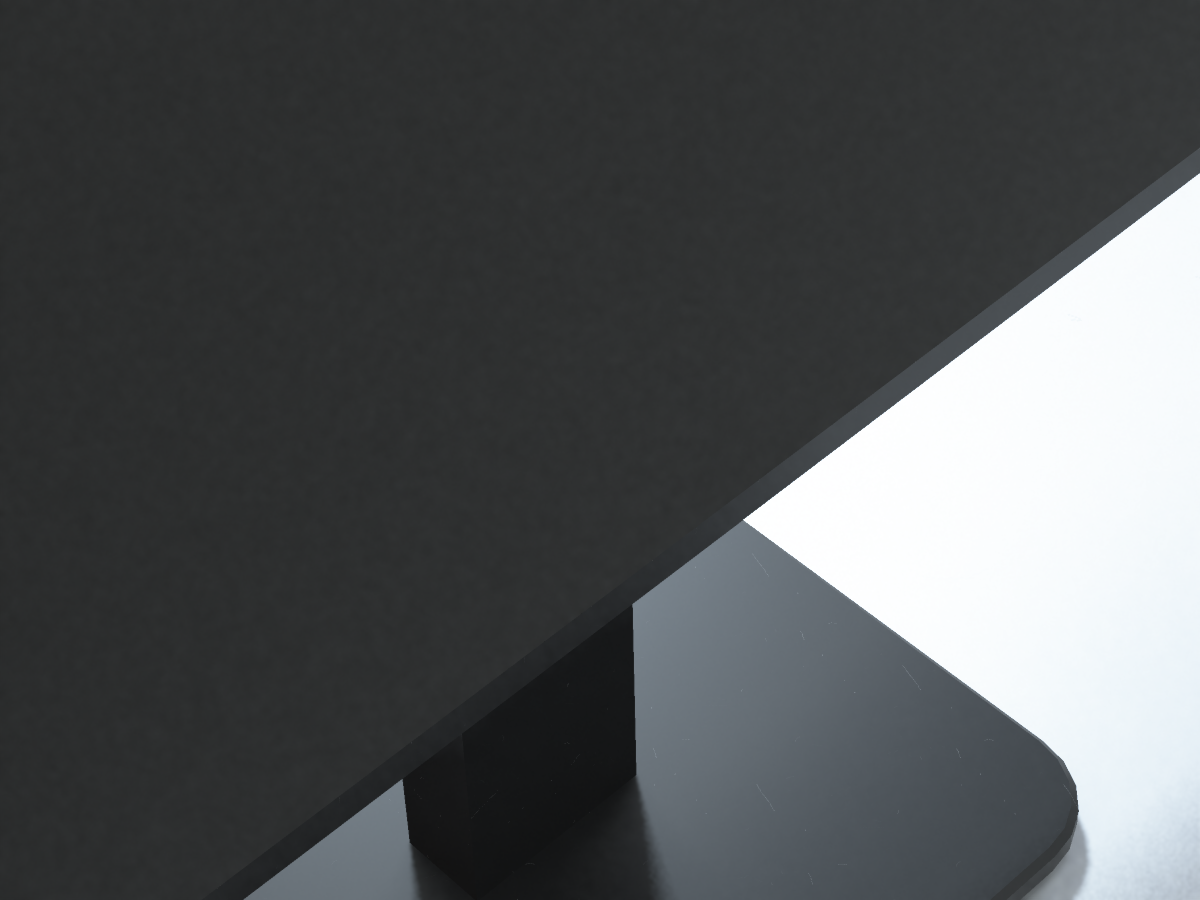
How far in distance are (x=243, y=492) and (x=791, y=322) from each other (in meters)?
0.164

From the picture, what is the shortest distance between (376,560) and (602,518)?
7.3cm

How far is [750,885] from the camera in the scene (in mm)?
772

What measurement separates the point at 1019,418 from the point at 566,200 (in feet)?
0.997

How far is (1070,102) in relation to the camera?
748mm

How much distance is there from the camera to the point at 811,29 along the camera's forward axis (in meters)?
0.648

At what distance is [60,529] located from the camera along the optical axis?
0.559 meters

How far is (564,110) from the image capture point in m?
0.601

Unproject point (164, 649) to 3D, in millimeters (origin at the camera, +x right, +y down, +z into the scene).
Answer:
(-84, 38, 601)

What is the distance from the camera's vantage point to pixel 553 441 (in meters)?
0.662

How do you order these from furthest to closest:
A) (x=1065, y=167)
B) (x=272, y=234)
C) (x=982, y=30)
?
1. (x=1065, y=167)
2. (x=982, y=30)
3. (x=272, y=234)

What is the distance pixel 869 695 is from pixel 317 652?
0.215 meters

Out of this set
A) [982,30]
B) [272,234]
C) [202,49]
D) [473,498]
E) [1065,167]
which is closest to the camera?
[202,49]

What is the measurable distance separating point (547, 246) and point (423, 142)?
54 mm

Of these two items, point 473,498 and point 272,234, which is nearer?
point 272,234

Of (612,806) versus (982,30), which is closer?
(982,30)

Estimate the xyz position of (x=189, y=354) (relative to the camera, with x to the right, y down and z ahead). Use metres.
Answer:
(-0.073, -0.017, 0.558)

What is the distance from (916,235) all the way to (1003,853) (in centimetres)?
16.0

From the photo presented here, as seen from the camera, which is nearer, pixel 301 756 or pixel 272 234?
pixel 272 234

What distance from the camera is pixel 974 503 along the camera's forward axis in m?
0.870

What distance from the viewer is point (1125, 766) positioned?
0.807 m

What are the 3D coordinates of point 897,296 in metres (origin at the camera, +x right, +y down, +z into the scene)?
(0.070, -0.036, 0.738)

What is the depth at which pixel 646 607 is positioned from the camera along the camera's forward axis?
834mm
